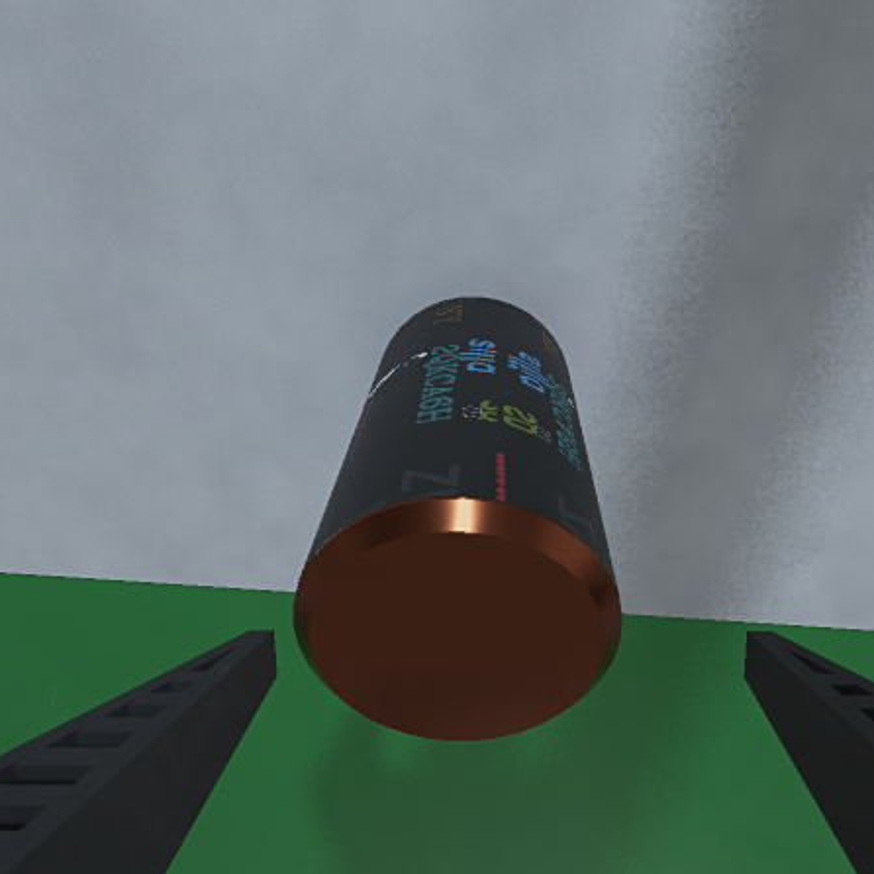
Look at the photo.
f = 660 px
**Before approaching the can, how far must I move horizontally and vertically to be lined up? (in cm)**
1 left and 3 up

**Before approaching pixel (686, 414), how far must I move horizontally and vertically to be lined up? (in cm)**
6 right and 3 up

**Before approaching pixel (394, 100), how far must I move horizontally and vertically to be lined up? (in cm)**
3 left and 13 up

**Please tell me the depth of the can as seen from the camera. (in cm) Number only.**
12

**Measured only along the gripper's pointing direction, how far away from the fingertips is pixel (394, 100)? (in cm) Number only.**
8

**What depth does the camera see pixel (686, 414) at? (in cm) Number only.**
24

